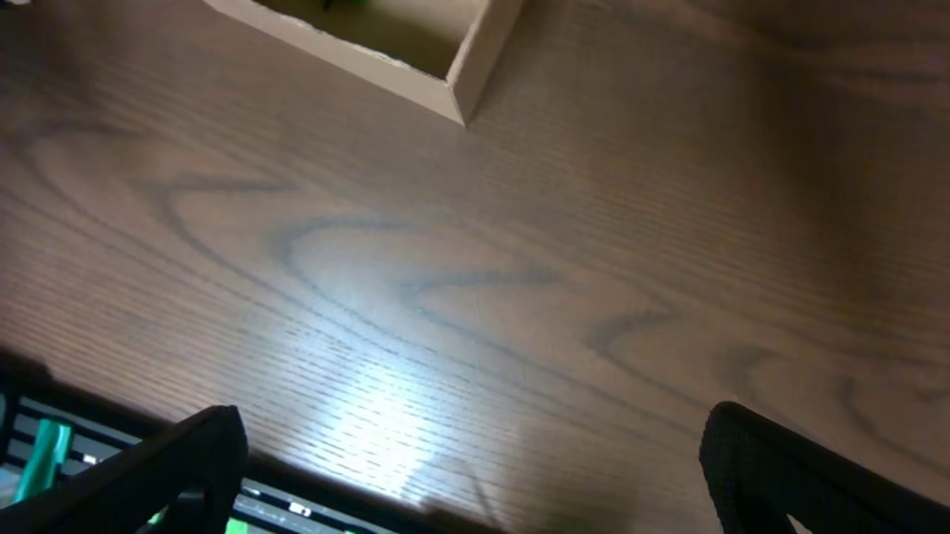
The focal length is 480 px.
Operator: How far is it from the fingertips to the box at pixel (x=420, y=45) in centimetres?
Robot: The gap between the jaw tips and the box is about 29.6 centimetres.
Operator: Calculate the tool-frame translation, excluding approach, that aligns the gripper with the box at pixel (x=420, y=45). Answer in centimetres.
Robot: The in-plane displacement from the gripper axis to the box at pixel (x=420, y=45) amounts to 3.6 centimetres left and 7.2 centimetres up.
